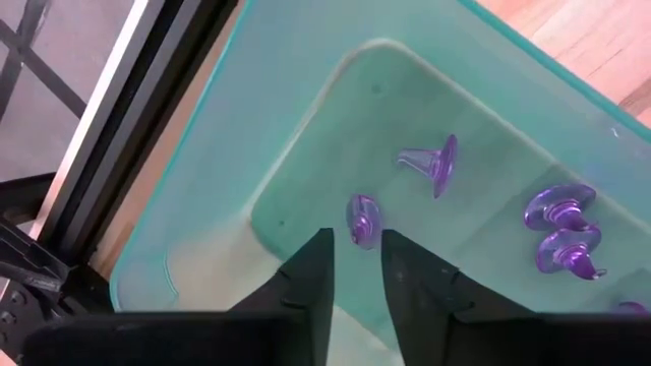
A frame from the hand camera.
Prompt: To tow the purple oval trinket @ (554, 208) farther from the small purple trinket @ (432, 162), which way should the robot drag it, left or right?
Response: right

Prompt: If the small purple trinket @ (432, 162) and the purple oval trinket @ (554, 208) were packed in a box in reverse order from how the photo shows them, which side would the small purple trinket @ (432, 162) be on, left or right?
Response: right

